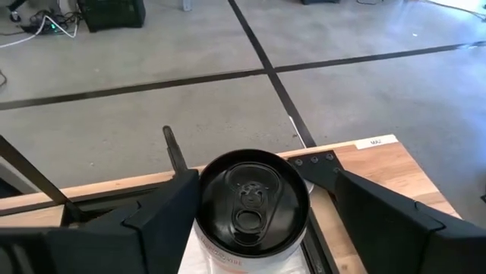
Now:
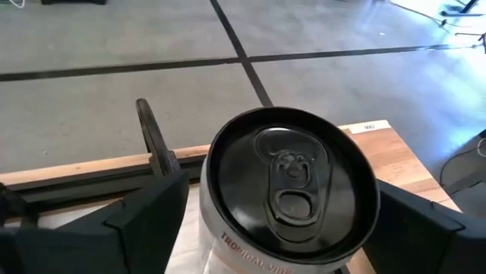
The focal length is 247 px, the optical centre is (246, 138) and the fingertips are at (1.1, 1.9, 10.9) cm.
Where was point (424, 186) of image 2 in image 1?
[431, 199]
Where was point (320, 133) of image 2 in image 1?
[278, 170]
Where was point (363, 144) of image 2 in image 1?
[367, 160]
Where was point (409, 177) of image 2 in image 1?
[414, 190]
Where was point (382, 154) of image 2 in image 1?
[386, 168]
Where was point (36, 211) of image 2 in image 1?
[88, 218]
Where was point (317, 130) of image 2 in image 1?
[275, 168]
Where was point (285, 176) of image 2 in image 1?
[245, 200]
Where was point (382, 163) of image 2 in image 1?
[386, 177]
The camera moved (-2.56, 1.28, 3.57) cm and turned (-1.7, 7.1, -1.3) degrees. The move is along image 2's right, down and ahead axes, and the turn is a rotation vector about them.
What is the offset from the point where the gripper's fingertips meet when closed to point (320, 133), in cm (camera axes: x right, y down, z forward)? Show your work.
Same point in image 1: (278, 170)
Lens distortion: small
With the camera's turn undone = (278, 170) rotated by (1.7, -7.1, 1.3) degrees = (247, 163)
Shift in x = 247 - 320 = -73 px
Pixels from centre = 247 - 246 = 1 px
Depth = (focal length * move right - pixels from centre * move ahead) / shift = (247 * (-2.56) - 1 * 3.57) / (-73) = (-632.32 - 3.57) / (-73) = -635.89 / (-73) = 8.7 cm
Right of the camera = (x - centre x) * depth / focal length = (320 - 246) * 8.7 / 247 = 2.6 cm
Down from the camera = (y - centre y) * depth / focal length = (133 - 138) * 8.7 / 247 = -0.2 cm
Offset = (right, down, depth) - fingertips = (2.6, -0.2, 8.7) - (1.1, 1.9, 10.9) = (1.5, -2.1, -2.2) cm
Between the fingers? no
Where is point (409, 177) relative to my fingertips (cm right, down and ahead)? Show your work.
Same point in image 1: (414, 190)
Lens distortion: small
With the camera's turn undone = (414, 190) rotated by (1.7, -7.1, 1.3) degrees = (371, 182)
Shift in x = 371 - 409 = -38 px
Pixels from centre = 371 - 246 = 125 px
Depth = (focal length * move right - pixels from centre * move ahead) / shift = (247 * (-2.56) - 125 * 3.57) / (-38) = (-632.32 - 446.25) / (-38) = -1078.57 / (-38) = 28.4 cm
Right of the camera ~ 19.0 cm
Down from the camera ~ 4.6 cm
Offset = (right, down, depth) - fingertips = (19.0, 4.6, 28.4) - (1.1, 1.9, 10.9) = (17.9, 2.7, 17.5) cm
Between the fingers? no
